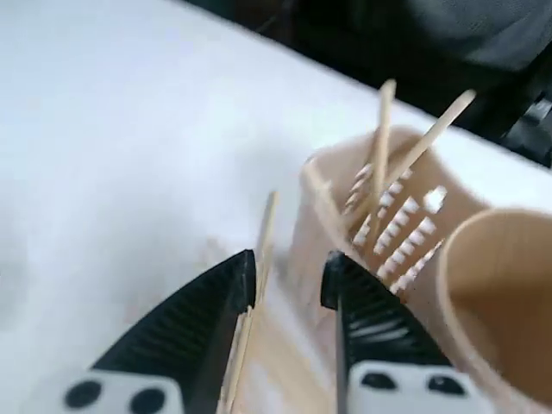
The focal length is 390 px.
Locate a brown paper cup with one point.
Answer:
(505,294)

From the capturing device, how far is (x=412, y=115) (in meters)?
0.416

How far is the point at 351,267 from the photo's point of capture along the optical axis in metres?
0.120

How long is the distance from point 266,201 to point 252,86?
0.477 feet

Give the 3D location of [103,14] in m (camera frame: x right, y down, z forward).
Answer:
(-0.206, -0.230, 0.483)

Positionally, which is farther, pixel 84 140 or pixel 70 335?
pixel 84 140

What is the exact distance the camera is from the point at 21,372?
0.926 ft

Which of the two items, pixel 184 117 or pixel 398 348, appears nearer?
pixel 398 348

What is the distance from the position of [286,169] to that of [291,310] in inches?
5.32

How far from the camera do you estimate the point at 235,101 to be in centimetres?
42.0

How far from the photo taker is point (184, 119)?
405 millimetres

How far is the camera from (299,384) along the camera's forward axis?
28.4 centimetres

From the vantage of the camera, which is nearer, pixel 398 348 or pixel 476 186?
pixel 398 348

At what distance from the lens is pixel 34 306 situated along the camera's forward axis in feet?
1.003

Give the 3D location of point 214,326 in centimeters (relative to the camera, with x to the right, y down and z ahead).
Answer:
(-1.4, 3.1, 9.7)

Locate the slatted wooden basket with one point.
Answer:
(379, 221)

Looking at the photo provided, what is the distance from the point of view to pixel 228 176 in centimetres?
37.2

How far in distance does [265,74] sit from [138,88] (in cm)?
13.9

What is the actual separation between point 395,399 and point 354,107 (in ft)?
1.245
